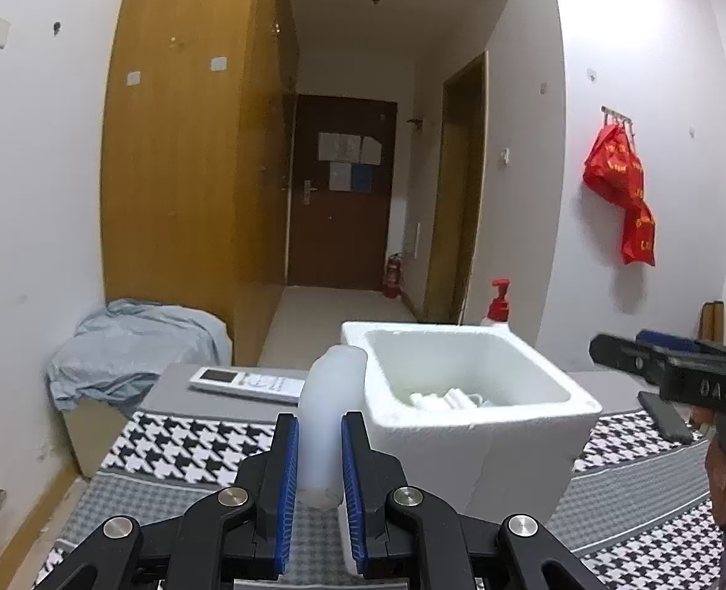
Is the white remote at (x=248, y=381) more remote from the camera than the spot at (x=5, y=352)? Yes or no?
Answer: No
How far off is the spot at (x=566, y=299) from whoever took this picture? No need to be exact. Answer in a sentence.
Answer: Along the camera's viewing axis, the spot at (x=566, y=299) is 1463 millimeters out.
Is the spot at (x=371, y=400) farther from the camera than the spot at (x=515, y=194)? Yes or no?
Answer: No
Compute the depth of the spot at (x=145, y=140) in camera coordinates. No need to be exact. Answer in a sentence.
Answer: Looking through the camera, the spot at (x=145, y=140) is about 1208 millimeters away.
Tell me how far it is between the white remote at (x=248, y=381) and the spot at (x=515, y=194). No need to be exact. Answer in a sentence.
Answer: Between the white remote at (x=248, y=381) and the spot at (x=515, y=194), the distance is 1661 millimeters.
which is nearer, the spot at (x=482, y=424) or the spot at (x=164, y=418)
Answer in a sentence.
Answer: From the camera's viewpoint, the closer of the spot at (x=482, y=424) and the spot at (x=164, y=418) is the spot at (x=482, y=424).
